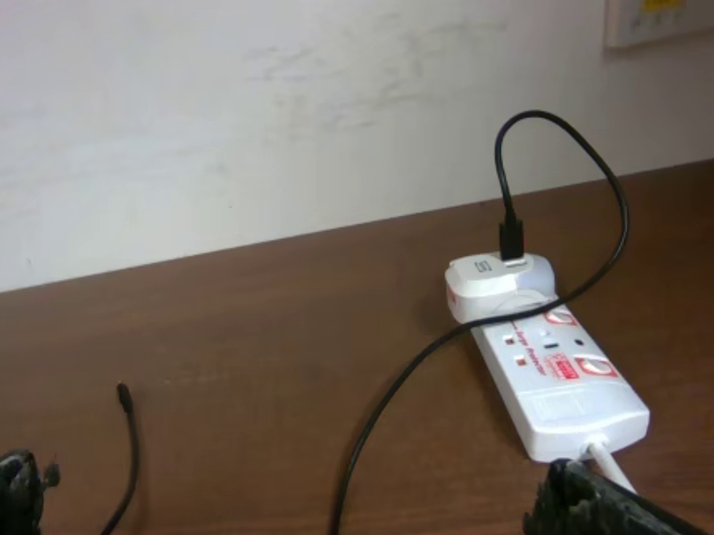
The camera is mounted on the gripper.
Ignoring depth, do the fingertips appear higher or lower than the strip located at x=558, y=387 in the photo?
Lower.
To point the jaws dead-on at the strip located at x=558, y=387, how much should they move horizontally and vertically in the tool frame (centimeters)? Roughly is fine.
Right: 15 cm / down: 10 cm.
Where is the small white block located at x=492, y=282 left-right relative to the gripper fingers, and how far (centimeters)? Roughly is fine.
Right: 13 cm.
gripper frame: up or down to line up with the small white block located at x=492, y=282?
Down.
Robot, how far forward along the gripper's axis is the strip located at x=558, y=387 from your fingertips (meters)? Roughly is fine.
Approx. 0.18 m.
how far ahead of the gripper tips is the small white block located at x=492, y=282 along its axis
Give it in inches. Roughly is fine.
Approx. 10 in.
